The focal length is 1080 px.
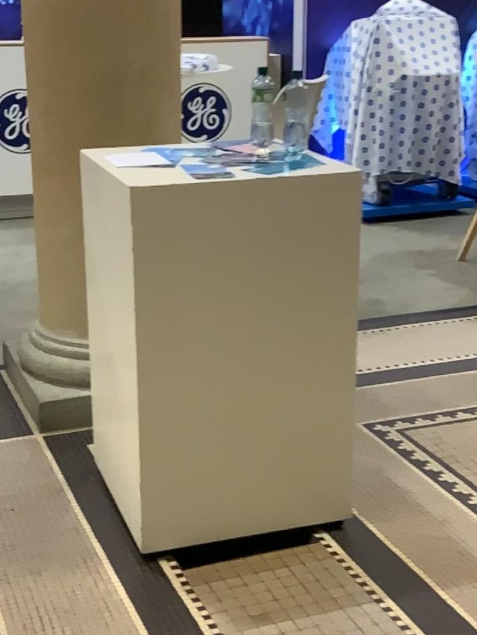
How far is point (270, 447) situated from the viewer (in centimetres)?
283

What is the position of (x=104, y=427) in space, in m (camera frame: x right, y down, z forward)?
(-0.38, 0.32, 3.07)

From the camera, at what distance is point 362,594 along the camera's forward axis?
2.65 meters

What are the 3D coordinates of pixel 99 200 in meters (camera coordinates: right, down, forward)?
(-0.37, -0.31, 2.86)

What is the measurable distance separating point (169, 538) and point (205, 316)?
602 mm

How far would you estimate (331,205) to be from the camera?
106 inches

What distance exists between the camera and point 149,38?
353 centimetres

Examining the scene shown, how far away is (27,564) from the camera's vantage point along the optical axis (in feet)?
9.08

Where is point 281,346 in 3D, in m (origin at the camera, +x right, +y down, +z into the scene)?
(0.11, 0.07, 2.75)

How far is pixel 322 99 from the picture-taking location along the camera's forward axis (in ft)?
10.2

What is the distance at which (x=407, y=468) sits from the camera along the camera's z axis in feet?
10.9

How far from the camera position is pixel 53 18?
3.37m

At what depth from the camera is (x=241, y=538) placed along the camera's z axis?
2.89 meters
